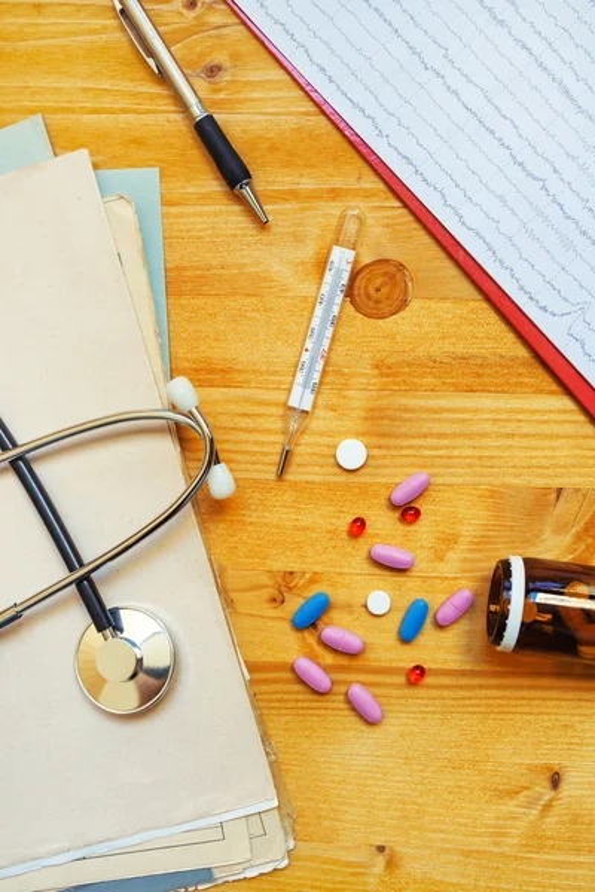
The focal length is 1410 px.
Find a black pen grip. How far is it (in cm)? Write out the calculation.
Pixel: (222, 152)
Endpoints: (201, 118), (240, 185)
Size in pixels = sqrt((240 - 201)^2 + (185 - 118)^2) = 78 px
Real size: about 3.4 cm
Distance from the camera = focal length * real size / size in pixels = 1410 * 3.4 / 78 = 61.5 cm
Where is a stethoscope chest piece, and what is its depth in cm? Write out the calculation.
Pixel: (127, 663)
Endpoints: (100, 708), (152, 616)
Size in pixels = sqrt((152 - 100)^2 + (708 - 616)^2) = 106 px
Real size: about 4.4 cm
Distance from the camera = focal length * real size / size in pixels = 1410 * 4.4 / 106 = 58.5 cm
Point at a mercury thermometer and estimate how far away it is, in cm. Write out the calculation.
Pixel: (322, 327)
Endpoints: (280, 476), (354, 208)
Size in pixels = sqrt((354 - 280)^2 + (476 - 208)^2) = 278 px
Real size: about 12.2 cm
Distance from the camera = focal length * real size / size in pixels = 1410 * 12.2 / 278 = 61.9 cm
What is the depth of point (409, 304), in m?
0.620
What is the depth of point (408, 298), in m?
0.620
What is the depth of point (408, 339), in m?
0.619
